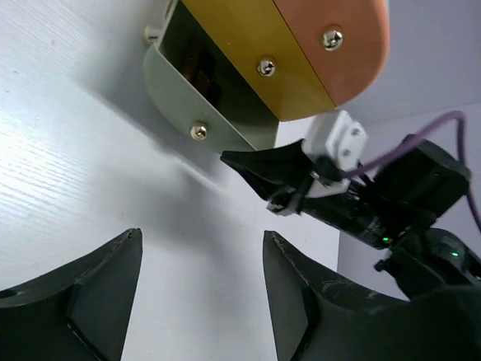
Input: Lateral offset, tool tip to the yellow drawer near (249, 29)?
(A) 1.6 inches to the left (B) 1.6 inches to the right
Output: B
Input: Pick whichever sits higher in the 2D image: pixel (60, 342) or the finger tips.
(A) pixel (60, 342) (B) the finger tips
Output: B
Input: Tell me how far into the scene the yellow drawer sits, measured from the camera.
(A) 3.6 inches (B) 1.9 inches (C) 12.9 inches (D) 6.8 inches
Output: C
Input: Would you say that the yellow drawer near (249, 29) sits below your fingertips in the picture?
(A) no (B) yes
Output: A
